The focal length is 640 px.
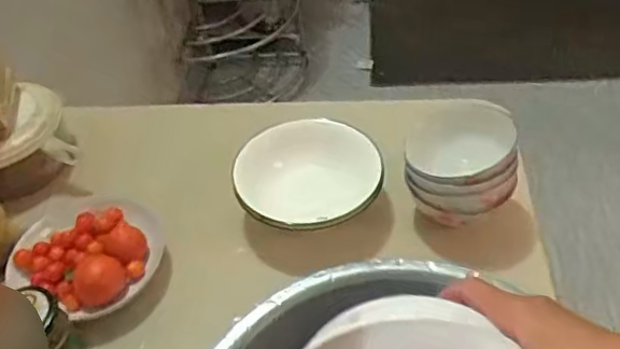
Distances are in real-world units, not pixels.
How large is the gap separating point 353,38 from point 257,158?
1283 mm

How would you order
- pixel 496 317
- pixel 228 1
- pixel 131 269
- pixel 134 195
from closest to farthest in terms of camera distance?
pixel 496 317
pixel 131 269
pixel 134 195
pixel 228 1

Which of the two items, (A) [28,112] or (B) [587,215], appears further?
(B) [587,215]

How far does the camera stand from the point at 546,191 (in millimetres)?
1473

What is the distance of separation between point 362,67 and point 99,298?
1.313m

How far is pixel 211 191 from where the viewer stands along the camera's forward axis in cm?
96.1

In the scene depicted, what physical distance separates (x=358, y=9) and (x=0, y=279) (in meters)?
1.606

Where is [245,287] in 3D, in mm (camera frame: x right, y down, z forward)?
(-83, 146, 830)

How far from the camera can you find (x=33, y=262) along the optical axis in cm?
70.7

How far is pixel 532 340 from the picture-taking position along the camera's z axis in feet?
1.195

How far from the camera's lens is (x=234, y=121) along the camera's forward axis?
0.963 metres

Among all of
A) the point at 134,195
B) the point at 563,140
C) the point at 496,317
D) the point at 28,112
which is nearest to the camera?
the point at 496,317

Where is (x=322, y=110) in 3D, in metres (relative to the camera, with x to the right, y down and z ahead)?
(0.018, -0.093, 0.926)

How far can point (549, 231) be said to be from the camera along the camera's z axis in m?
1.397

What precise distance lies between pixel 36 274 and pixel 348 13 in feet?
4.985

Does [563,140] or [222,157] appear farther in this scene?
[563,140]

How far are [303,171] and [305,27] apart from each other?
1.174 meters

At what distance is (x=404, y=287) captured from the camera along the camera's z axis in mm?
586

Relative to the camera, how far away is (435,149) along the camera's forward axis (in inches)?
29.32

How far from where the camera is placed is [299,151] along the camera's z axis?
2.559 feet

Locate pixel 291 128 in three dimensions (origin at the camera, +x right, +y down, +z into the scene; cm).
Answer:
(-2.3, -5.6, 78.6)

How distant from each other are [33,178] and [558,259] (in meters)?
1.045

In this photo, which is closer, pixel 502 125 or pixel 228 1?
pixel 502 125
